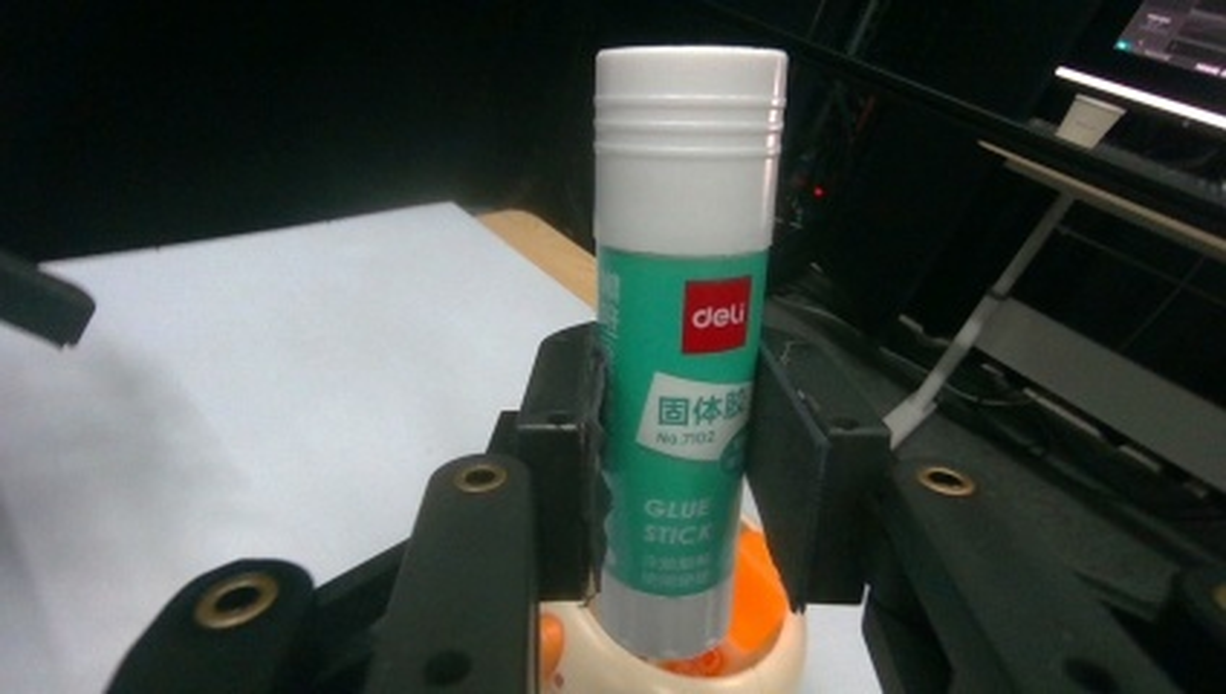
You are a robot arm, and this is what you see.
> I'm curious how wide the glue stick is.
~2.1 cm
